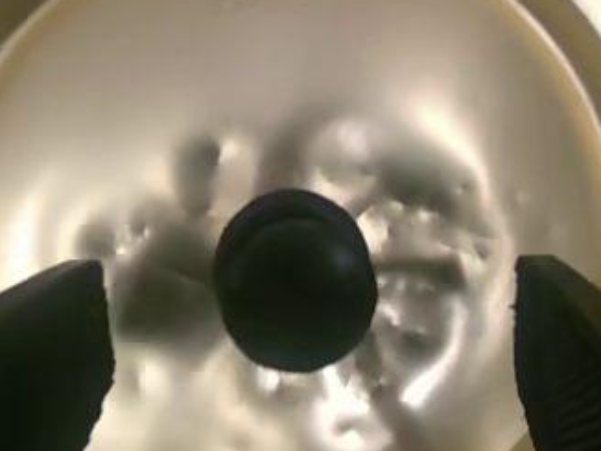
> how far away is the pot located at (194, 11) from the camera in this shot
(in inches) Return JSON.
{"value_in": 5}
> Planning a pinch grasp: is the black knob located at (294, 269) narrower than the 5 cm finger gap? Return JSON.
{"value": true}
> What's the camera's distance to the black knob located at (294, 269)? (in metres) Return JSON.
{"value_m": 0.11}
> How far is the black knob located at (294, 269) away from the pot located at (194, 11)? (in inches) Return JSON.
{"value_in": 2}
